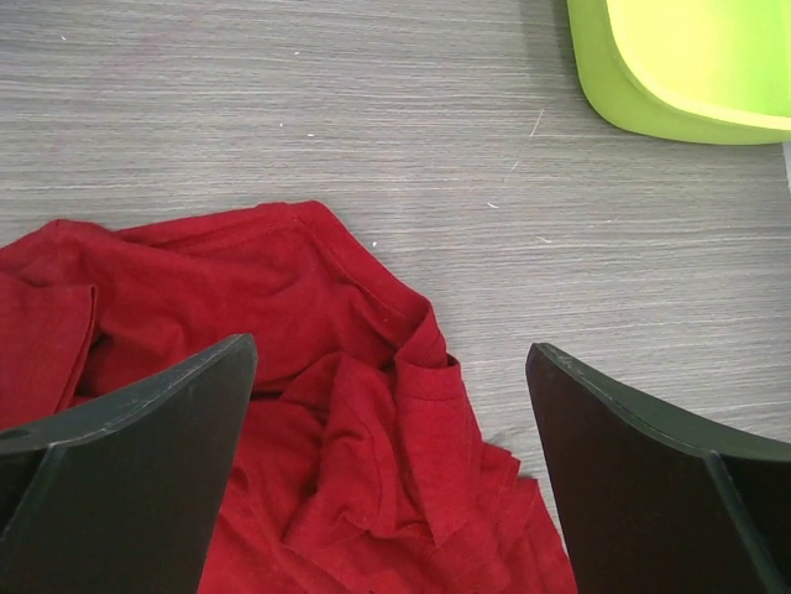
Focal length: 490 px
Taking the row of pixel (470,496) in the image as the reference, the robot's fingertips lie above it.
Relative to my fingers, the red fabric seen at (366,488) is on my left.
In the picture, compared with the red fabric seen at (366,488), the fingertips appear higher.
